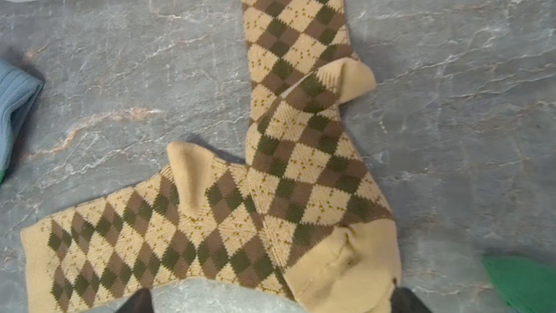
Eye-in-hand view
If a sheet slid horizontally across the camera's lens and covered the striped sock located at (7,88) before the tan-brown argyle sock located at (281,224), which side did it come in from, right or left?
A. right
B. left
B. left
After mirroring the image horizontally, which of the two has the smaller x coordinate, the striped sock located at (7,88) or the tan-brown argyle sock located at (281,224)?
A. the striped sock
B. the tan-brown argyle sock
B. the tan-brown argyle sock
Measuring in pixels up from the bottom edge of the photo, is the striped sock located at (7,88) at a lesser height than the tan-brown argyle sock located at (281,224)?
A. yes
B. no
B. no
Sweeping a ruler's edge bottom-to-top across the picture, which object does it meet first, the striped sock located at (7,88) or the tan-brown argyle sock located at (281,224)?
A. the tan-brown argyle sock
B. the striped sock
A. the tan-brown argyle sock
